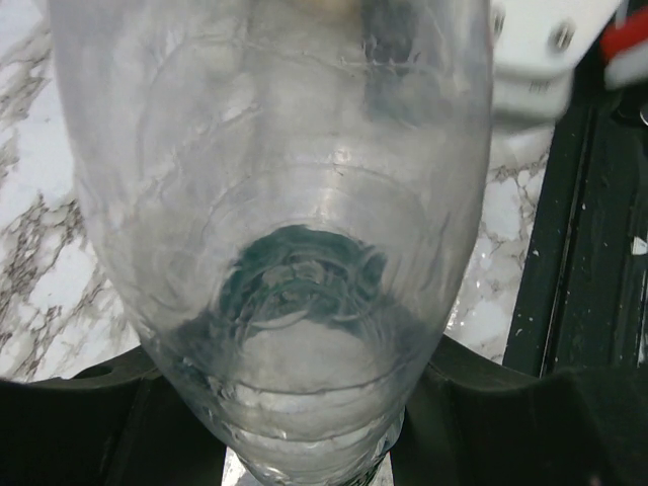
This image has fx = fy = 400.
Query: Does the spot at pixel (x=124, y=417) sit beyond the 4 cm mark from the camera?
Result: yes
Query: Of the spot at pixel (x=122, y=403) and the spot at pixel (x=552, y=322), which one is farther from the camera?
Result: the spot at pixel (x=552, y=322)
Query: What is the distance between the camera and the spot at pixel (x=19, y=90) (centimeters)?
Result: 37.9 cm
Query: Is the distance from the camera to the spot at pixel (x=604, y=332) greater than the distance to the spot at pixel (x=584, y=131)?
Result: no
